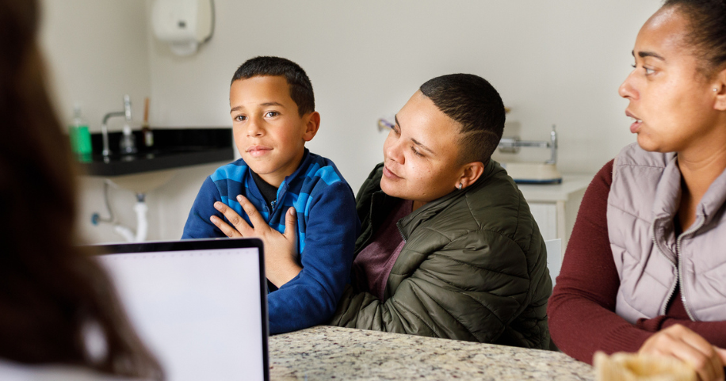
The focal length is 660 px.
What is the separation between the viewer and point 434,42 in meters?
3.14

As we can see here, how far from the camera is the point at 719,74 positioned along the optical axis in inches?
38.8

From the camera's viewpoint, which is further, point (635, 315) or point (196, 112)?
point (196, 112)

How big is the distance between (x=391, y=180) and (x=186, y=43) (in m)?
2.70

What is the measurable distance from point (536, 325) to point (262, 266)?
2.75 feet

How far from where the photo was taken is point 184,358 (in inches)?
30.5

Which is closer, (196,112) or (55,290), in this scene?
(55,290)

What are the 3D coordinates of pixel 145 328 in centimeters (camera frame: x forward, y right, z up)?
(77, -25, -16)

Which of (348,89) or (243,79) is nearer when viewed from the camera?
(243,79)

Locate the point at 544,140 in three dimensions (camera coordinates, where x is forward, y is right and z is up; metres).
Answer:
(2.95, 0.81, 0.22)

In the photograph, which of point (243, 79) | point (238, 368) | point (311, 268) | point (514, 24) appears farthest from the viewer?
point (514, 24)

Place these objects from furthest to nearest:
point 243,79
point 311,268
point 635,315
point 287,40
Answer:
1. point 287,40
2. point 243,79
3. point 311,268
4. point 635,315

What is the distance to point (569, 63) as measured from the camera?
113 inches

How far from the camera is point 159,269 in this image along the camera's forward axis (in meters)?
0.76

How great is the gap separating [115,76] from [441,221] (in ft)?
9.62

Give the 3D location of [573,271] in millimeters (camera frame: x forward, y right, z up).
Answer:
(1083, 344, -132)

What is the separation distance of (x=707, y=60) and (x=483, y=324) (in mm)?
594

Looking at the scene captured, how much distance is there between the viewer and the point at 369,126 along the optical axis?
335 centimetres

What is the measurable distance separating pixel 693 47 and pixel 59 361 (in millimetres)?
959

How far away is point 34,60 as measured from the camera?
40cm

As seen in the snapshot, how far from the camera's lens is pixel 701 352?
2.56 ft

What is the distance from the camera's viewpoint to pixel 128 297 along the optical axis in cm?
76

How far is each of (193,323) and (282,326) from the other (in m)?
0.33
